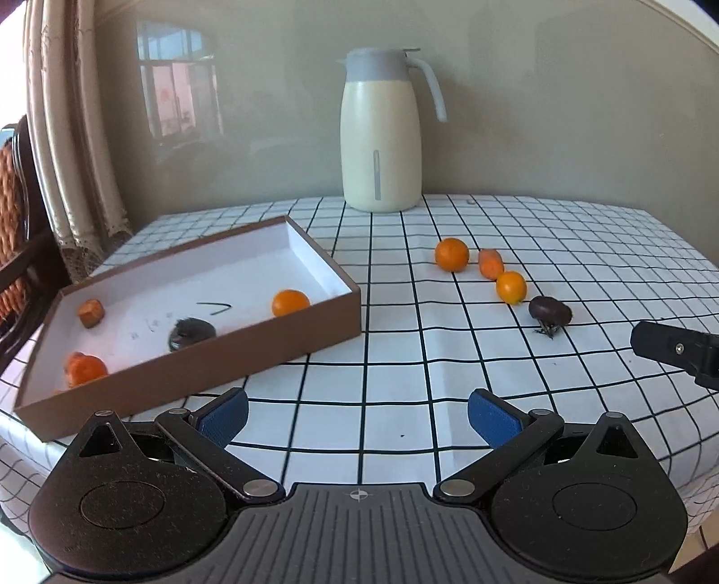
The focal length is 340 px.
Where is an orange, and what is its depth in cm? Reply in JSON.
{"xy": [450, 252], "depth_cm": 34.6}
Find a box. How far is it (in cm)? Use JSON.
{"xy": [238, 268], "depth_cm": 38.9}
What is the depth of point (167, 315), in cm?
32.0
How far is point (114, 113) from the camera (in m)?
0.499
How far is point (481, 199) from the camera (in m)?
0.566
